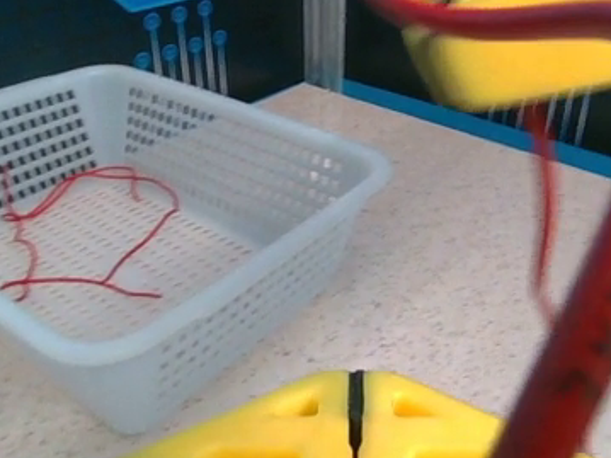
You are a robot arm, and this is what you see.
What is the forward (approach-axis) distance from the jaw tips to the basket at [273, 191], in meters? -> 0.396 meters
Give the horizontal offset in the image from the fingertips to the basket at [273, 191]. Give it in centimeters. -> left 6.8 centimeters
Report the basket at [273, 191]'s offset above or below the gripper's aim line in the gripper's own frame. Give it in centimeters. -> down 18.7 centimeters
